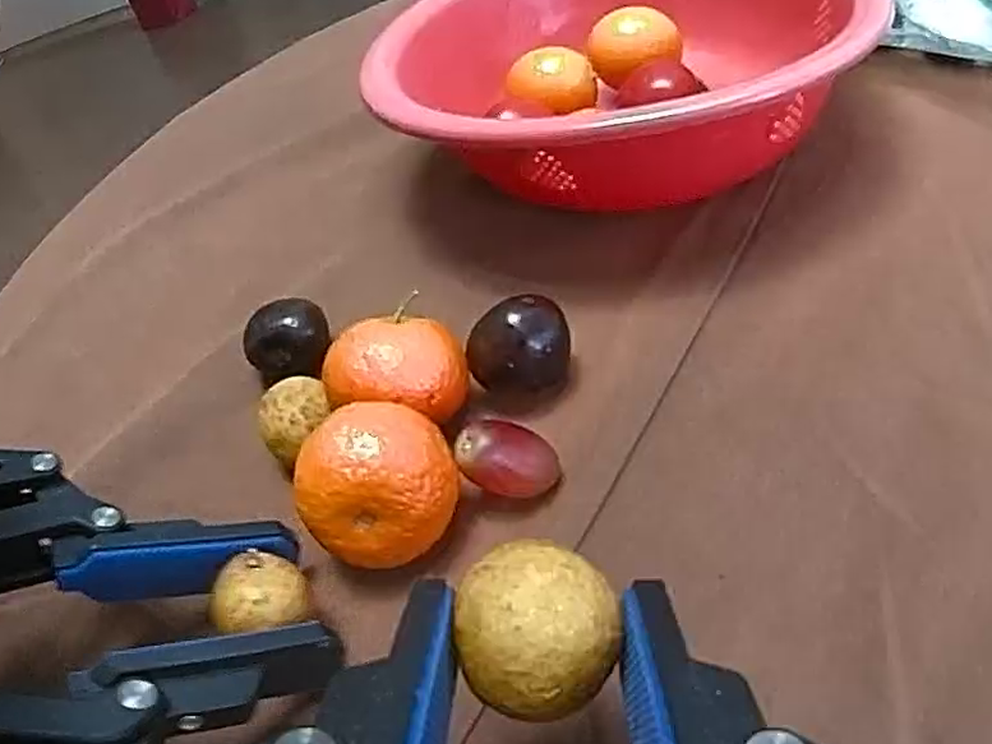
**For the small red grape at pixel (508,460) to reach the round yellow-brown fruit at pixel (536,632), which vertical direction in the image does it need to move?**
down

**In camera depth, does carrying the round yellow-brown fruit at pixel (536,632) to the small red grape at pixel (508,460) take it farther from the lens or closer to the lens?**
farther

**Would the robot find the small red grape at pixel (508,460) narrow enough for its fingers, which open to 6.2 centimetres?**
yes

